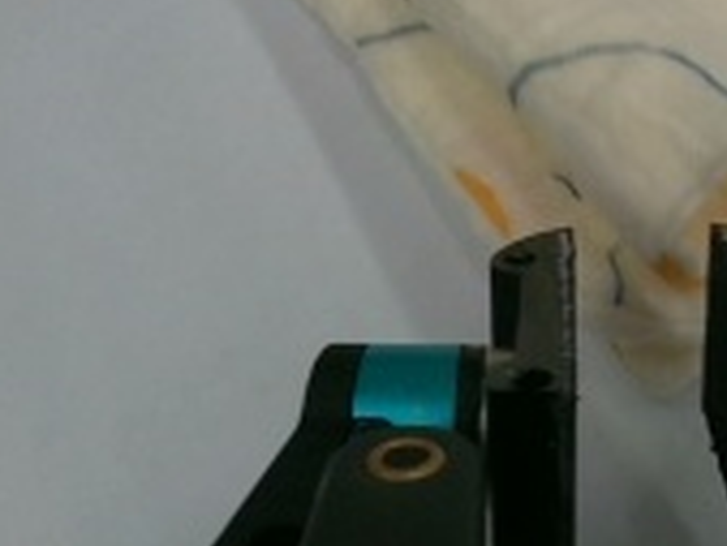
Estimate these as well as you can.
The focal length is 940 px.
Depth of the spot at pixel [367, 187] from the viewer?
Around 16cm.
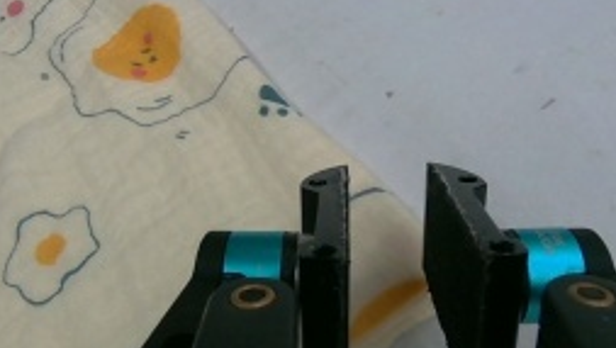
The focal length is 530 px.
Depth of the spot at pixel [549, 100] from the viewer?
Around 14cm.
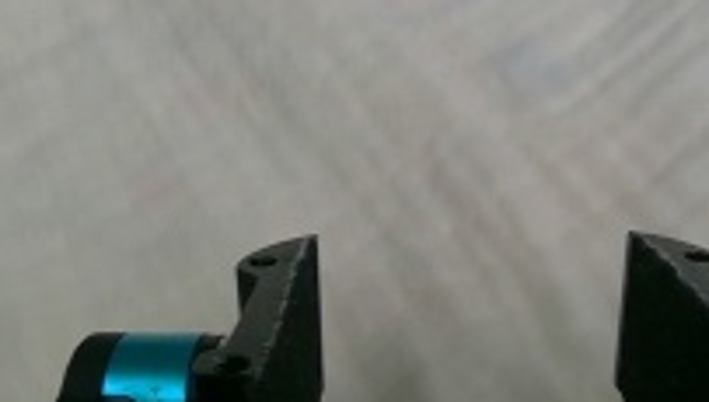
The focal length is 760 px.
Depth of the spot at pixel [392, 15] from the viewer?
Around 16cm.
